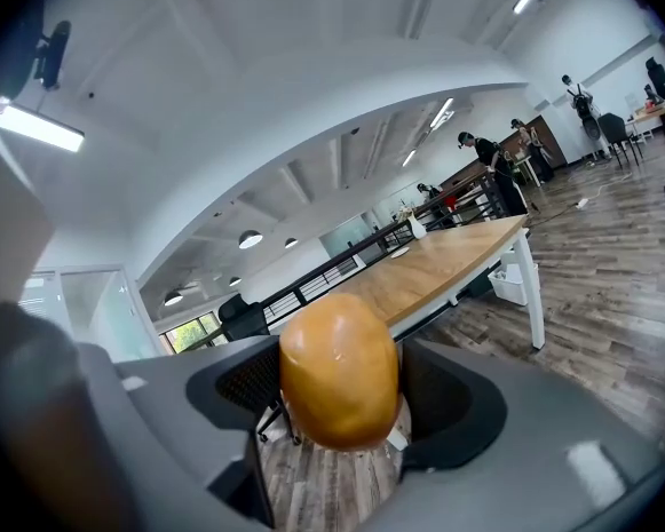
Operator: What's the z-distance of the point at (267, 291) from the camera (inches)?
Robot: 322.6 in
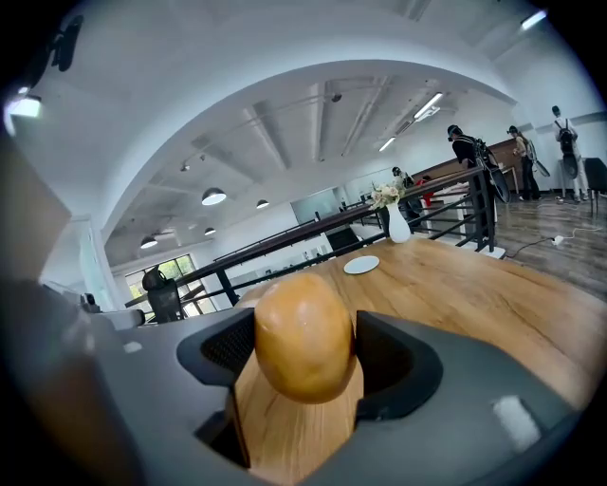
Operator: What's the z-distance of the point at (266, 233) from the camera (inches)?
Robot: 292.0 in
